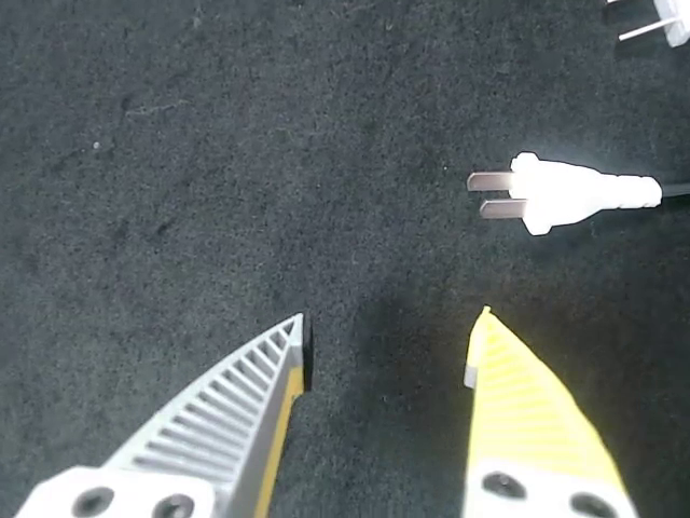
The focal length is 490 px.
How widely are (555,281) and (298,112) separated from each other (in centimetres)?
9.4

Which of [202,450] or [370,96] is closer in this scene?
[202,450]

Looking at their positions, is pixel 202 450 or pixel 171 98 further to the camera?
pixel 171 98

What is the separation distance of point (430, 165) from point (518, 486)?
0.323 feet

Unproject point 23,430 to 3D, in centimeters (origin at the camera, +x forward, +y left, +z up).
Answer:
(15.7, 9.9, -5.7)

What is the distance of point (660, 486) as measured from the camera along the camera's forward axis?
0.458 ft

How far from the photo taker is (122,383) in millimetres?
155

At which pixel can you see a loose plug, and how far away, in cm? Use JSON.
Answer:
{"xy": [567, 193], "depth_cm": 13.5}

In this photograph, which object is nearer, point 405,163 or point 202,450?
point 202,450

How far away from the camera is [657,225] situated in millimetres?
145

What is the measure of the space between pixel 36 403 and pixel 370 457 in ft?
0.352

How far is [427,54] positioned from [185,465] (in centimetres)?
13.3

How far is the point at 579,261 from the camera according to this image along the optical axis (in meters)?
0.146

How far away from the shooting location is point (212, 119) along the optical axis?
15.9cm

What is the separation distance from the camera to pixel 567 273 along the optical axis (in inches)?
5.74

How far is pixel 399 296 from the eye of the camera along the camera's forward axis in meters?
0.150

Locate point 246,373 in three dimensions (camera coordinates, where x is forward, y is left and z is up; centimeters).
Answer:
(10.4, 1.8, -2.6)

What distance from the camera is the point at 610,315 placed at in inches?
5.67
